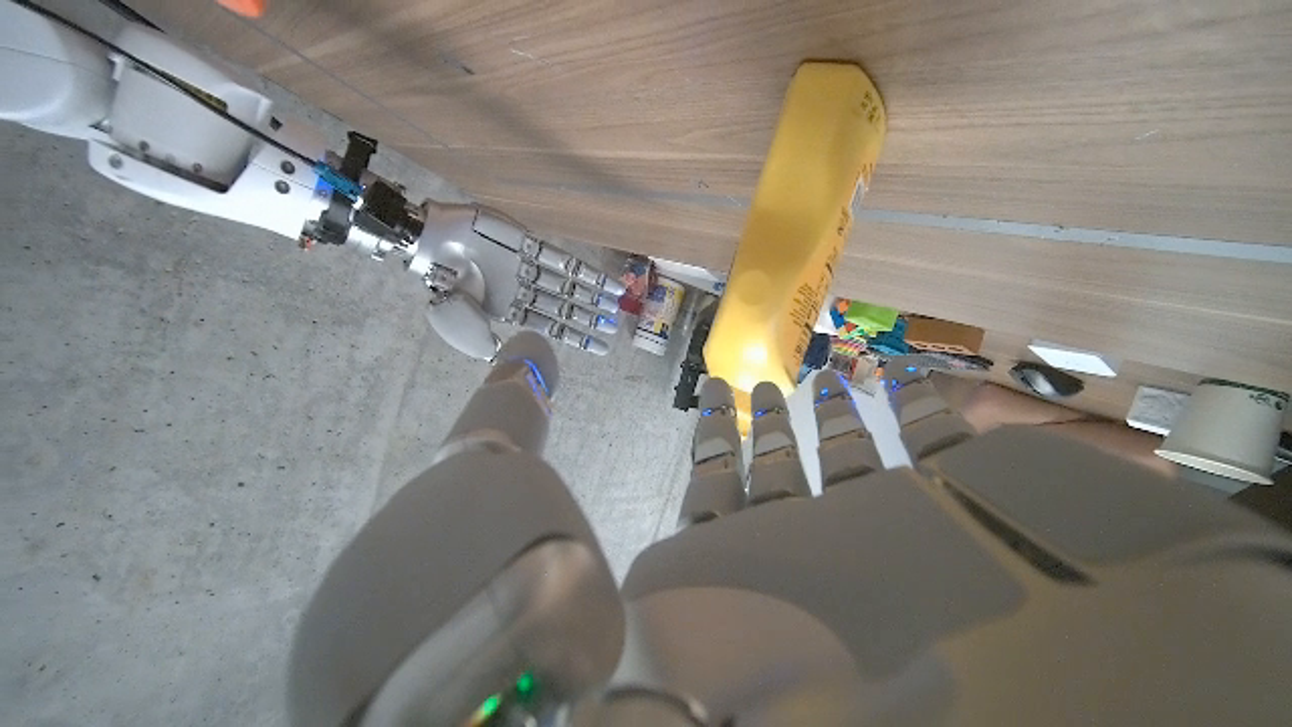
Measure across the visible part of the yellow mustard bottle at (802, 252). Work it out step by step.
True size ≈ 5.4 cm
Opposite edges: (740, 232), (836, 264)
Size in the image = sqrt((836 - 740)^2 + (264 - 232)^2) = 101 px
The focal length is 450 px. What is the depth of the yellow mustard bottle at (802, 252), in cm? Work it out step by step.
Distance = focal length * true size / size in the image = 450 * 5.4 / 101 = 24.1 cm
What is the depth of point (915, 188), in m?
0.30
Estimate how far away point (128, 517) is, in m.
0.66
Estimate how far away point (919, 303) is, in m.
0.52
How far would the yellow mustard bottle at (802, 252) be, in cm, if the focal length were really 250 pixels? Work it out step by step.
Distance = focal length * true size / size in the image = 250 * 5.4 / 101 = 13.4 cm
